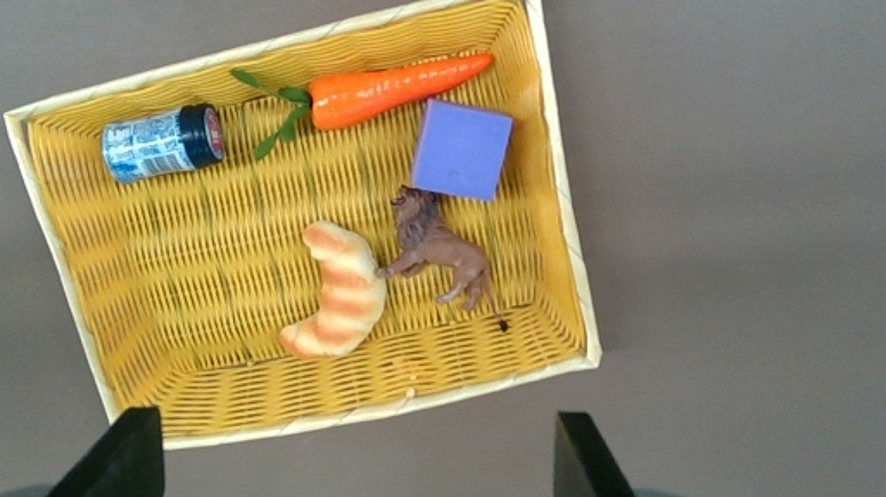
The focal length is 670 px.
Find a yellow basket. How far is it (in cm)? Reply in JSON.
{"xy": [50, 207], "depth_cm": 49.5}
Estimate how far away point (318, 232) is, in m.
0.528
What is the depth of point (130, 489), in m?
0.131
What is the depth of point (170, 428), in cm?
53.6
